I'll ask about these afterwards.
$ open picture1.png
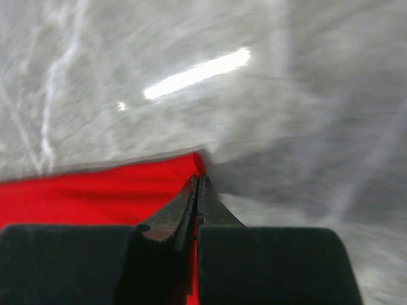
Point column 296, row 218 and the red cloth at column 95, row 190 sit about 15.1 cm from each other.
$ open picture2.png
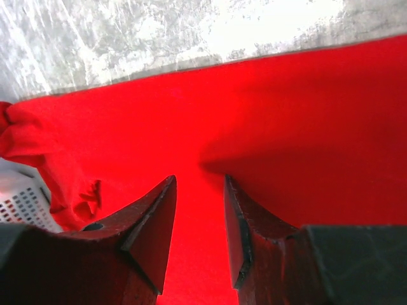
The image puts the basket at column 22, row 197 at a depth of 49.5 cm.
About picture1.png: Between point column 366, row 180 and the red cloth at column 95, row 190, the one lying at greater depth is the red cloth at column 95, row 190.
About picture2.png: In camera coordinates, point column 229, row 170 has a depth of 14.5 cm.
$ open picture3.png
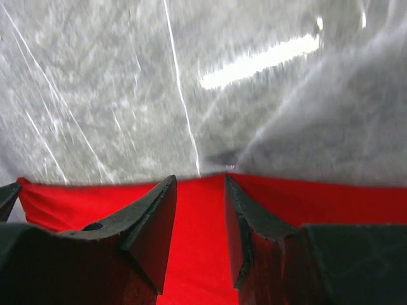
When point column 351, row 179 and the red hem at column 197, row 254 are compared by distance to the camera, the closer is point column 351, row 179.
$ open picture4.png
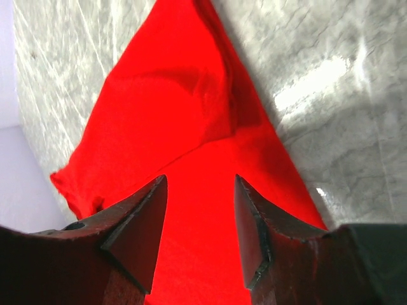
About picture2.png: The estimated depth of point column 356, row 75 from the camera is 8.5 cm.
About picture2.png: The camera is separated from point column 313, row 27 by 8.8 cm.
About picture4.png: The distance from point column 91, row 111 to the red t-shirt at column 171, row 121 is 18.2 cm.
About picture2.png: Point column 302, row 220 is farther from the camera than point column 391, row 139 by 4.2 cm.
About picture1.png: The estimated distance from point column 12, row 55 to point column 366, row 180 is 23.7 cm.
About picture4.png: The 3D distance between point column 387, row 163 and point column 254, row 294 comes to 7.9 cm.
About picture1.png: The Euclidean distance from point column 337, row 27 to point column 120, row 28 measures 10.5 cm.
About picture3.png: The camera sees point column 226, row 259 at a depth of 18.8 cm.
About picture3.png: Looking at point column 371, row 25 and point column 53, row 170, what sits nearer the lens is point column 371, row 25.
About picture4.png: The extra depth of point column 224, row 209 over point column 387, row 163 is 8.9 cm.
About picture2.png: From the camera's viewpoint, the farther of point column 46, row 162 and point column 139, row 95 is point column 46, row 162.
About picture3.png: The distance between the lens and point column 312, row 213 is 12.6 cm.
